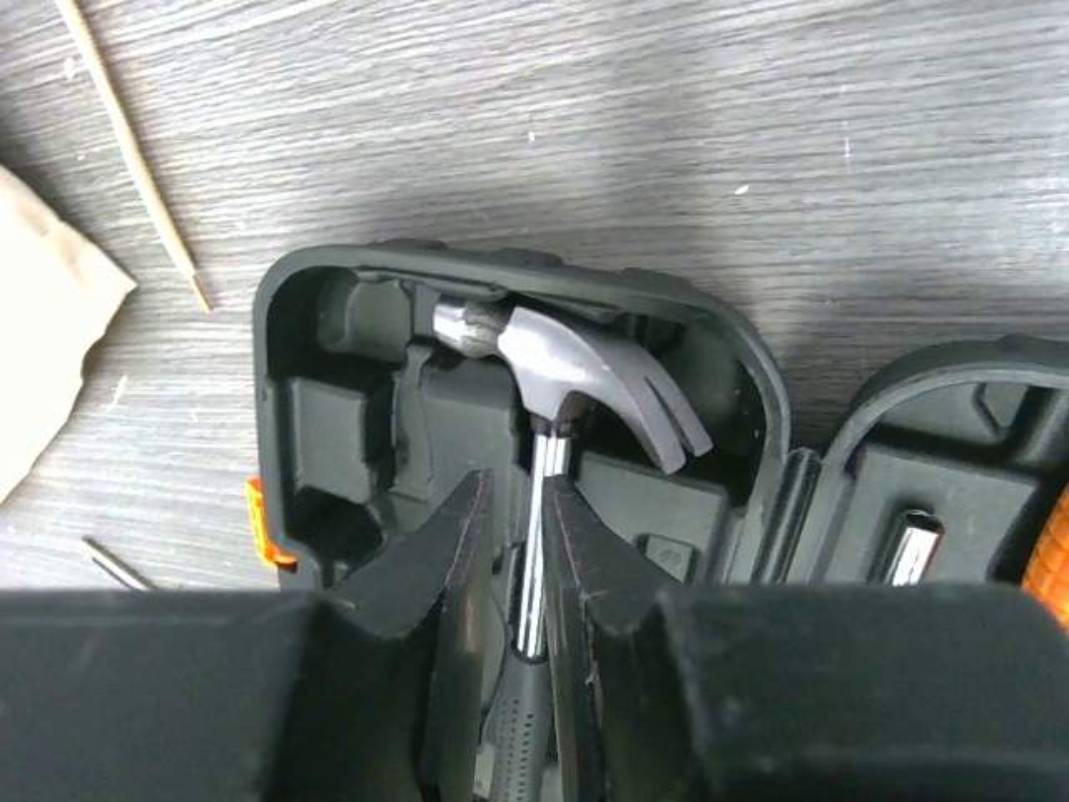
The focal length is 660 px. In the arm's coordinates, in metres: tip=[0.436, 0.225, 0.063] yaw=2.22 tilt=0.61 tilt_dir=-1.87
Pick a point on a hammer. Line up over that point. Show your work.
Hammer: at (570, 363)
Spot straight below the gripper: (544, 453)
Gap right in the image: about 0.007 m
Gap up in the image: about 0.026 m
Image right, in the arm's axes = (cos(yaw), sin(yaw)) = (cos(2.22), sin(2.22)) = (-0.605, 0.797)
Image up, in the arm's axes = (-sin(yaw), cos(yaw)) = (-0.797, -0.605)
Move = gap right * image right + gap up * image up = 0.007 * (-0.605, 0.797) + 0.026 * (-0.797, -0.605) = (-0.025, -0.010) m
Goal = tip + move = (0.436, 0.225) + (-0.025, -0.010) = (0.411, 0.215) m
Length of the move = sqrt((-0.025)^2 + (-0.010)^2) = 0.027 m
Lined up before the move (within 0.02 m)? 0.027 >= 0.02, so no
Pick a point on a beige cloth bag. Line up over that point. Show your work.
Beige cloth bag: at (64, 291)
Spot straight below the gripper: (544, 453)
Gap right in the image: about -0.183 m
Gap up in the image: about 0.025 m
Image right, in the arm's axes = (cos(yaw), sin(yaw)) = (cos(2.22), sin(2.22)) = (-0.605, 0.797)
Image up, in the arm's axes = (-sin(yaw), cos(yaw)) = (-0.797, -0.605)
Move = gap right * image right + gap up * image up = -0.183 * (-0.605, 0.797) + 0.025 * (-0.797, -0.605) = (0.091, -0.161) m
Goal = tip + move = (0.436, 0.225) + (0.091, -0.161) = (0.527, 0.064) m
Length of the move = sqrt(0.091^2 + (-0.161)^2) = 0.185 m
Lined up before the move (within 0.02 m)? 0.185 >= 0.02, so no
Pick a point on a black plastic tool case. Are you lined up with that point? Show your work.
Black plastic tool case: at (376, 418)
Spot straight below the gripper: (544, 453)
Gap right in the image: about -0.057 m
Gap up in the image: about -0.003 m
Image right, in the arm's axes = (cos(yaw), sin(yaw)) = (cos(2.22), sin(2.22)) = (-0.605, 0.797)
Image up, in the arm's axes = (-sin(yaw), cos(yaw)) = (-0.797, -0.605)
Move = gap right * image right + gap up * image up = -0.057 * (-0.605, 0.797) + (-0.003) * (-0.797, -0.605) = (0.037, -0.044) m
Goal = tip + move = (0.436, 0.225) + (0.037, -0.044) = (0.473, 0.181) m
Length of the move = sqrt(0.037^2 + (-0.044)^2) = 0.057 m
Lined up (within 0.02 m)? 0.057 >= 0.02, so no
